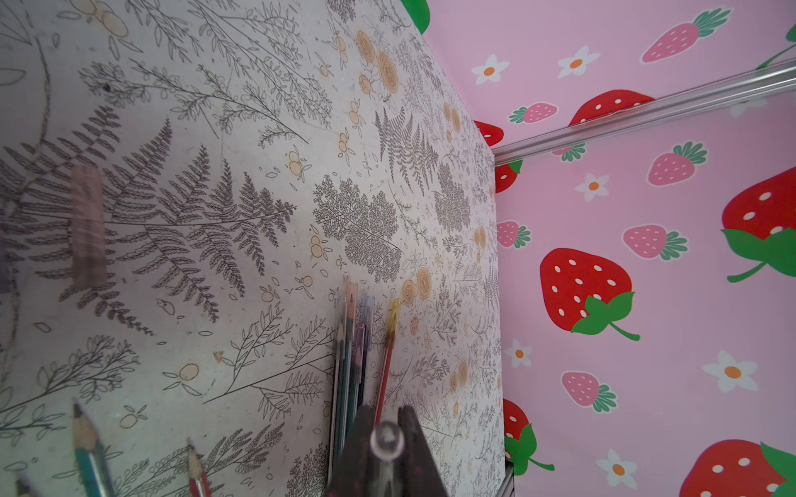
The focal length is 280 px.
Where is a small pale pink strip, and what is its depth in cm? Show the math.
Location: (87, 227)
Edges: (85, 165), (89, 287)
Size in pixels = √((89 − 85)² + (287 − 165)²) = 122 px
Physical size ≈ 4.8 cm
Distance from the camera = focal length × physical size ÷ size in pixels = 280 × 4.8 ÷ 122 = 11.0 cm
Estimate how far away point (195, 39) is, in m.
0.156
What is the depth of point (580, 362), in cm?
59.3
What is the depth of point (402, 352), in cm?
30.2
